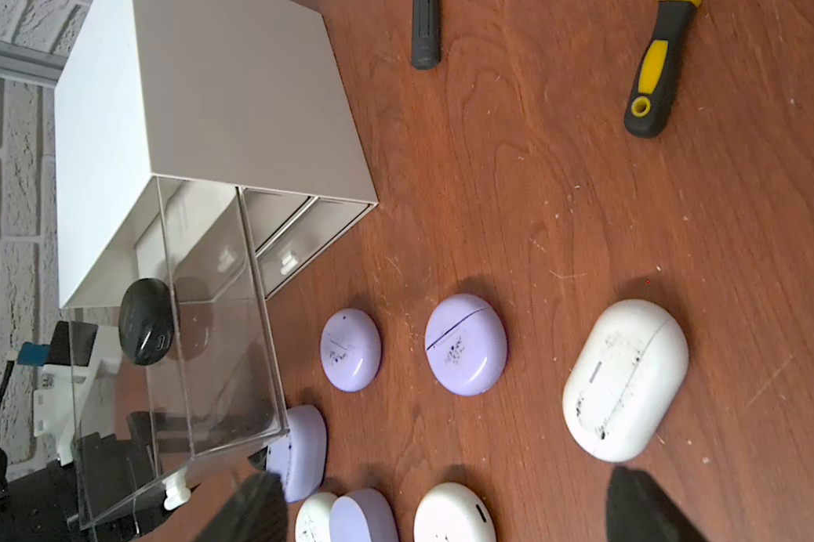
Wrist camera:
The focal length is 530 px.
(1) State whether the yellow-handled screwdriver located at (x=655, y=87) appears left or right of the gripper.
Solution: Right
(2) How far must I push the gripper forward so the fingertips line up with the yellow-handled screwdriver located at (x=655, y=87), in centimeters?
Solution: 16.2 cm
